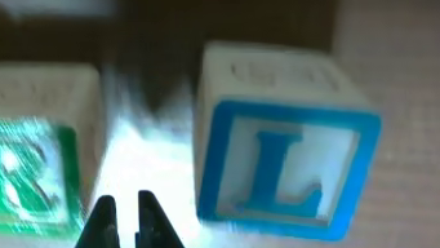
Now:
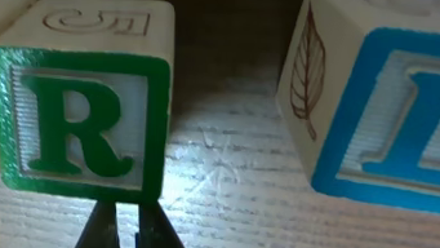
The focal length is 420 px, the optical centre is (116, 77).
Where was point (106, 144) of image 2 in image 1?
[35, 190]
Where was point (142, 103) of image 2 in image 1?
[60, 160]
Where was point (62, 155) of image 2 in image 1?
[3, 202]
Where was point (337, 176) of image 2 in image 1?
[216, 211]
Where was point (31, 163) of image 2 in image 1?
out of view
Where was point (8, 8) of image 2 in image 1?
out of view
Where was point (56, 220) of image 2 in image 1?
out of view
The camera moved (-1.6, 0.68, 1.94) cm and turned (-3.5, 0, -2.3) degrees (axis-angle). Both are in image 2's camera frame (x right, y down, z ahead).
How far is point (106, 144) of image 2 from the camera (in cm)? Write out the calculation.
Same point in image 1: (35, 190)
Lens distortion: small
Without the rotation = (35, 190) rotated by (3.5, 0, 2.3) degrees = (32, 160)
Disparity in x = 32 - 106 = -74 px
Pixels from centre = 32 - 116 = -84 px
Depth = (focal length × move right - pixels from centre × move ahead) / disparity = (420 × (-1.6) - (-84) × 1.94) / (-74) = (-672 - (-162.96)) / (-74) = -509.04 / (-74) = 6.9 cm
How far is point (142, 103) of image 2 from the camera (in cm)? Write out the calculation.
Same point in image 1: (60, 160)
Lens distortion: small
Without the rotation = (60, 160) rotated by (3.5, 0, 2.3) degrees = (58, 131)
Disparity in x = 58 - 142 = -84 px
Pixels from centre = 58 - 116 = -58 px
Depth = (focal length × move right - pixels from centre × move ahead) / disparity = (420 × (-1.6) - (-58) × 1.94) / (-84) = (-672 - (-112.52)) / (-84) = -559.48 / (-84) = 6.7 cm
